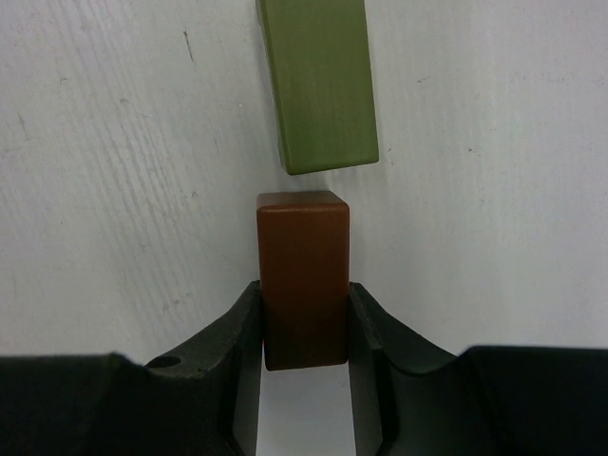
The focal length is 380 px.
Comparing the point at (389, 391) and the reddish-brown block at (302, 252), the more distant object is the reddish-brown block at (302, 252).
The olive block at (319, 85) is at a depth of 110 millimeters.
For the point at (130, 150) versus the point at (509, 269), closer to the camera is the point at (130, 150).
The camera depth at the point at (328, 315) is 125 millimeters.
From the point at (253, 393) to the reddish-brown block at (302, 252) it is 45 millimeters.
Of the point at (592, 33) and the point at (253, 393), the one with the larger depth is the point at (592, 33).
The range from the camera to the point at (196, 77) is 130 millimeters.
